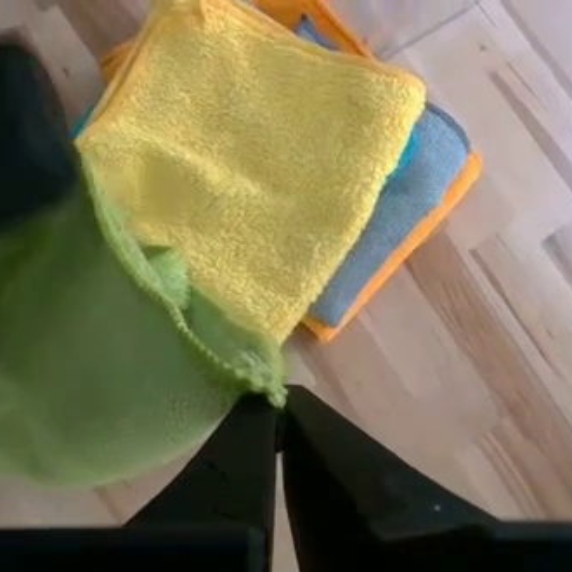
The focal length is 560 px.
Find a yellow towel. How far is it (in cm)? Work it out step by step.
Pixel: (243, 139)
Edges: (113, 80), (366, 221)
Size in the image = sqrt((366 - 113)**2 + (221 - 80)**2) = 290 px
True size ~ 14.8 cm
Distance from the camera = focal length * true size / size in the image = 560 * 14.8 / 290 = 28.6 cm
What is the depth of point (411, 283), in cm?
35.0
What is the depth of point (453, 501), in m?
0.062
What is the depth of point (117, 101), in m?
0.287
